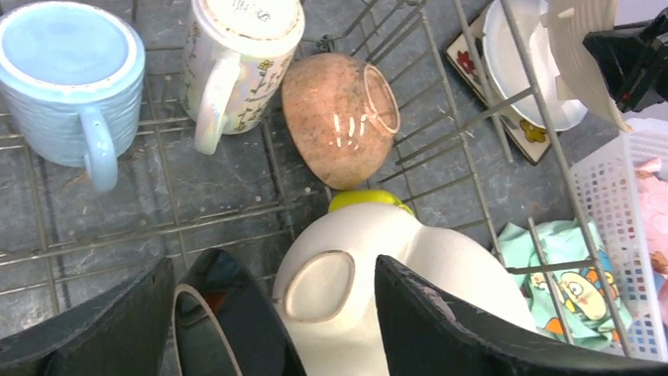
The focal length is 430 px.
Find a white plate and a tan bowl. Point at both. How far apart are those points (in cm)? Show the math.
White plate: at (567, 111), depth ≈ 59.7 cm
Tan bowl: at (340, 104), depth ≈ 35.0 cm
Gap in the image plane ≈ 36.0 cm
Depth gap = 59.7 - 35.0 = 24.7 cm
Straight-line distance = √(gap in the image plane² + depth gap²) = √(36.0² + 24.7²) = 43.7 cm
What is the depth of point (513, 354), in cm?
6.6
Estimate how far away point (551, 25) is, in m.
0.475
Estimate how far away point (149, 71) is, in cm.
43.3
